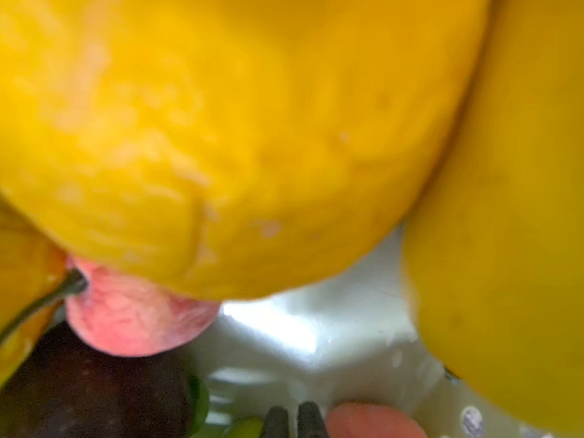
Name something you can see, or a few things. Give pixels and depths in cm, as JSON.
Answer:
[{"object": "dark fruit", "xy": [66, 427], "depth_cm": 7.1}]

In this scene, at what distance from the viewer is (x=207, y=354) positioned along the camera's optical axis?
119 millimetres

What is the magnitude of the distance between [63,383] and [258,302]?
0.058 meters

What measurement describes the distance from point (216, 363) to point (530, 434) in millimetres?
102

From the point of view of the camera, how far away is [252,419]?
0.125 metres

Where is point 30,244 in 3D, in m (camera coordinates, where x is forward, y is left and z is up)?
(0.070, 0.057, -0.005)

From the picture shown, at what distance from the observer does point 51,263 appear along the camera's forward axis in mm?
73

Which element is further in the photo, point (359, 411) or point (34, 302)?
point (359, 411)

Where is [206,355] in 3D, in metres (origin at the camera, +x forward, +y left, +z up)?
(0.119, 0.032, -0.048)

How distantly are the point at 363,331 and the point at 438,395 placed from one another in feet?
0.133

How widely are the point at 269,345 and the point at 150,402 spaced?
4.5cm

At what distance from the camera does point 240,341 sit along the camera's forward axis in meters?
0.117

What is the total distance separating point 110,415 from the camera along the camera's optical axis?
75mm

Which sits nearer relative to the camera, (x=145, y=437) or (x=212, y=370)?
(x=145, y=437)

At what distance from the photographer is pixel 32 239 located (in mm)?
71

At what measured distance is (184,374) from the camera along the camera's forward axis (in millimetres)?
102

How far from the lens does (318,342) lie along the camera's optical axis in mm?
117
